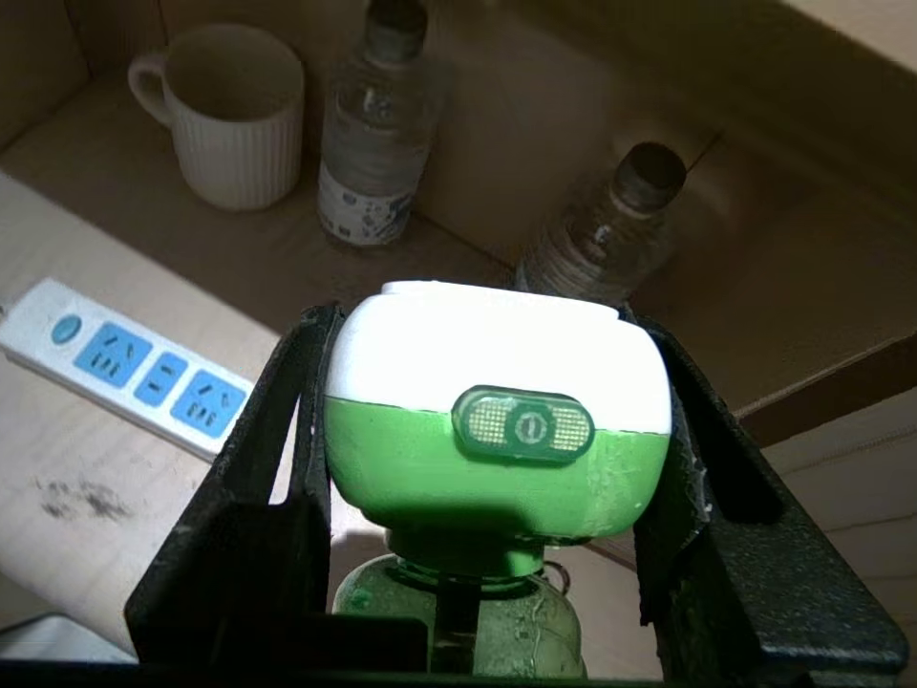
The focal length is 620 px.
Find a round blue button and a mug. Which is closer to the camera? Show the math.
Round blue button: at (64, 333), depth ≈ 37.4 cm
Mug: at (225, 98), depth ≈ 42.7 cm
Compare the depths: 37.4 < 42.7
Closer to the camera: round blue button
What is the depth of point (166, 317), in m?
0.42
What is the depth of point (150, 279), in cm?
43.2
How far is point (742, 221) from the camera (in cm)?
33.4
